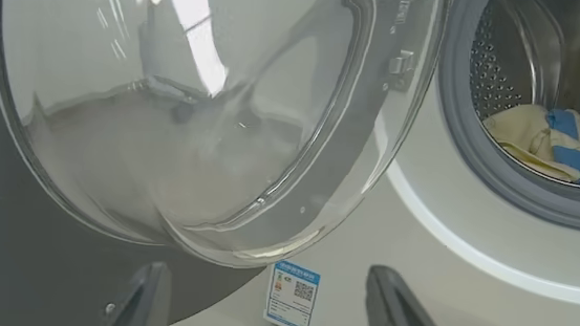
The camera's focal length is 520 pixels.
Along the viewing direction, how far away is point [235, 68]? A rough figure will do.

Around 286 millimetres.

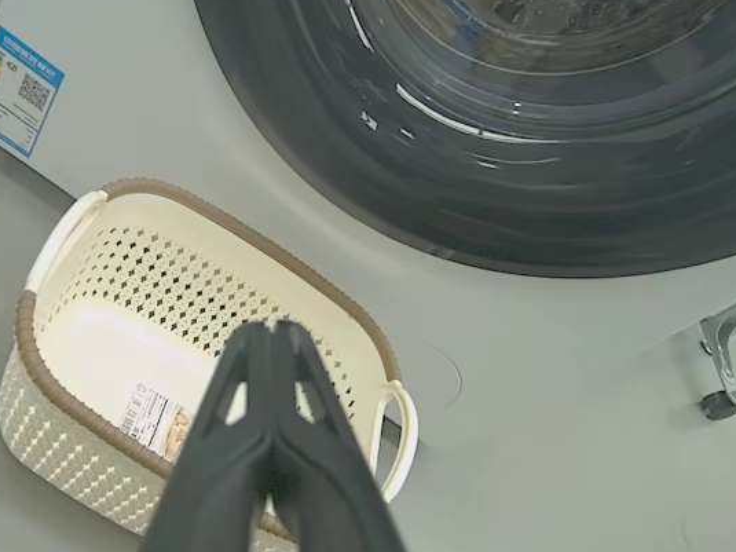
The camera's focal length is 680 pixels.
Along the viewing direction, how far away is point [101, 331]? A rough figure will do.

Around 575 millimetres.

